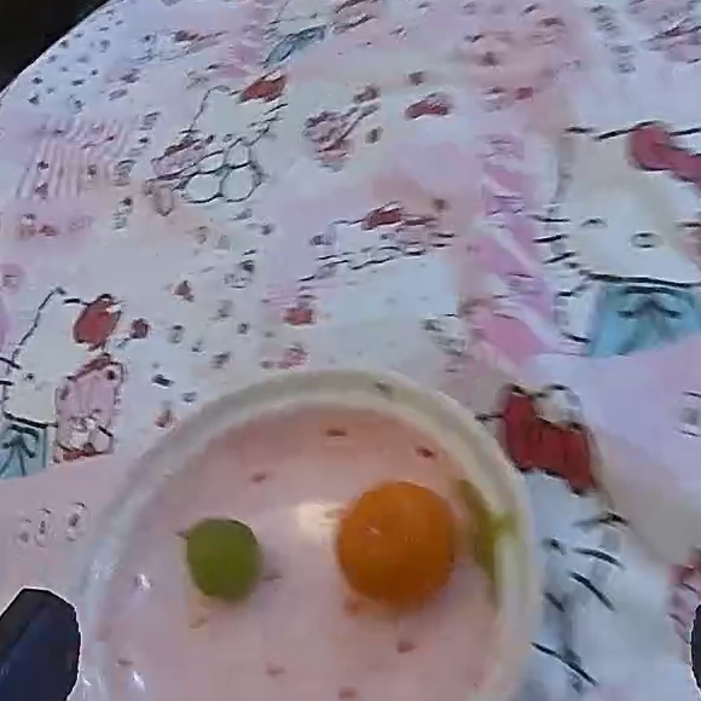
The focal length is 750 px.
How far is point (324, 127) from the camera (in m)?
0.44
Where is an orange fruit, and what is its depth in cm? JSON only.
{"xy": [399, 529], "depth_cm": 25.0}
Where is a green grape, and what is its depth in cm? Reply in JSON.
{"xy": [224, 557], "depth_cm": 28.2}
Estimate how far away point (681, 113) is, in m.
0.33
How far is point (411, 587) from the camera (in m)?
0.25
